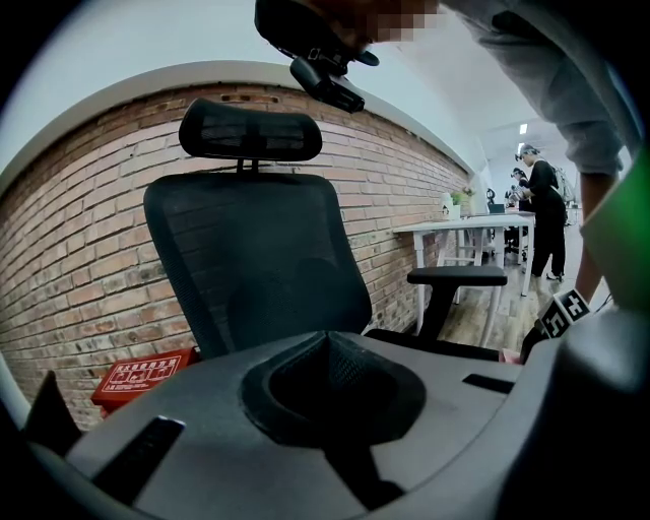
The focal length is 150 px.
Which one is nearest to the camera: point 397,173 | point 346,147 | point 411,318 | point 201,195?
point 201,195

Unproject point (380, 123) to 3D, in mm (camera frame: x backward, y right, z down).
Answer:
(-755, 352, -845)

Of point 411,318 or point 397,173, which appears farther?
point 411,318

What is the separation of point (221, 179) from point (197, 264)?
0.225 meters

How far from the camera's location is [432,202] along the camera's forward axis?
1.098 m

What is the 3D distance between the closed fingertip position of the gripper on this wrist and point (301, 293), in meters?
0.298

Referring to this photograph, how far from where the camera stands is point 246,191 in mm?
366

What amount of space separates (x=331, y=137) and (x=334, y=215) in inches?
17.15

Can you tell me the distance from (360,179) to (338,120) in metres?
0.330

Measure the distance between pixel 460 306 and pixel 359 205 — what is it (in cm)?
170.9

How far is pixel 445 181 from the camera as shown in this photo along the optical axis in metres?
1.234

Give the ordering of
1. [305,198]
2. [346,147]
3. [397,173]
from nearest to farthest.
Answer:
[305,198] → [346,147] → [397,173]

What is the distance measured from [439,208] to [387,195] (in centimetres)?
76.6

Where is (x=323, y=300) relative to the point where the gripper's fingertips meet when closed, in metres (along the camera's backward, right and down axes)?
(-0.316, -0.011, 0.071)

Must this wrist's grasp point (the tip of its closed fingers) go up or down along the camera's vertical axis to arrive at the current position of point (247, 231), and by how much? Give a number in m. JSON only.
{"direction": "up", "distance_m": 0.117}

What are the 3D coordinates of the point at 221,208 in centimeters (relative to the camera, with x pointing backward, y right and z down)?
(-32.8, -25.4, -11.9)

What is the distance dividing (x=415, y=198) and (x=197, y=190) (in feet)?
3.968

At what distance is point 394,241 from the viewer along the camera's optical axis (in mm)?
887

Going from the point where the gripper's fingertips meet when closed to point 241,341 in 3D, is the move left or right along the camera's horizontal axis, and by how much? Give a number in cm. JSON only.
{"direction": "left", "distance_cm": 19.5}

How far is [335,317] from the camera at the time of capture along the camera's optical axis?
43.8 cm

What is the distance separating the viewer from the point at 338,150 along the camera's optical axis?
64.3 cm

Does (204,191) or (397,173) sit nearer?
(204,191)

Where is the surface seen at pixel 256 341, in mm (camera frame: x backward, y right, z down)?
(-309, -157, 197)

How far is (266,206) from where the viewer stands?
15.39 inches

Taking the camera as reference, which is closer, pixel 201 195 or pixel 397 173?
pixel 201 195

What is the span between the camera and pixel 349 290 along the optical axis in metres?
0.476

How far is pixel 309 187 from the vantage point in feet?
1.573
